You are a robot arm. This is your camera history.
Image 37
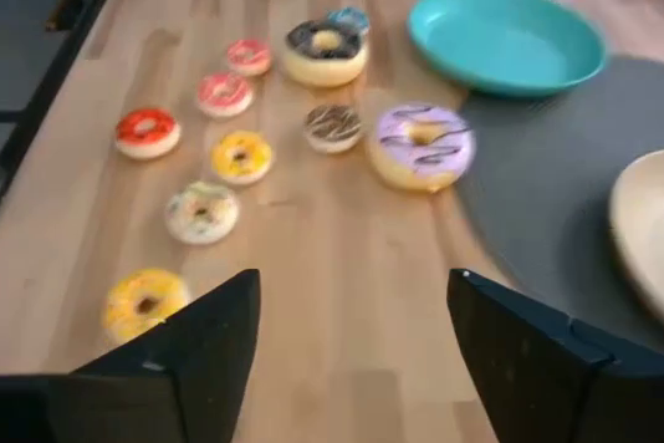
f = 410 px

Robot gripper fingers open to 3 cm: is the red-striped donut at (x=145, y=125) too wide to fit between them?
Yep
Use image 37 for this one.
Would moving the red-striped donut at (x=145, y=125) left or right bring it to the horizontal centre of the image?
Right
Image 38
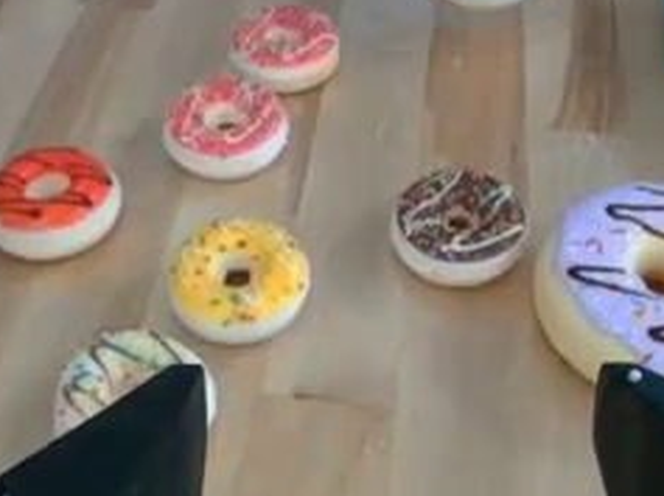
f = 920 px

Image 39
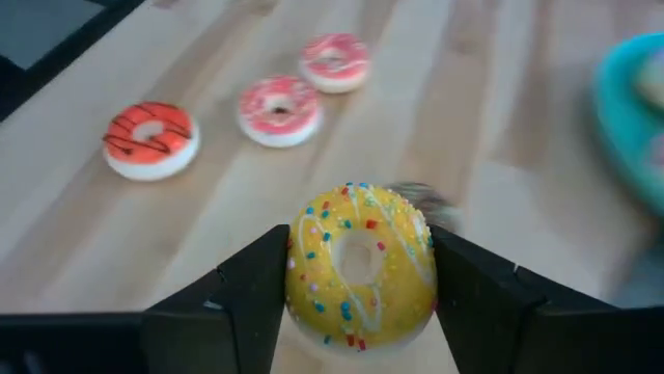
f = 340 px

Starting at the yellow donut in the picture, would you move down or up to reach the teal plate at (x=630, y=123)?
Up
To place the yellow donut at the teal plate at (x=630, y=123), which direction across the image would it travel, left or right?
Right
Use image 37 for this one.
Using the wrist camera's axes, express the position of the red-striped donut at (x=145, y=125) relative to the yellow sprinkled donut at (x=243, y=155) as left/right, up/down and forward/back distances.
7.7 cm to the left, 2.4 cm up, 0.2 cm forward
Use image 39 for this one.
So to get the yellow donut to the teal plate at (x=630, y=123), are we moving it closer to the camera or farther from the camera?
Farther
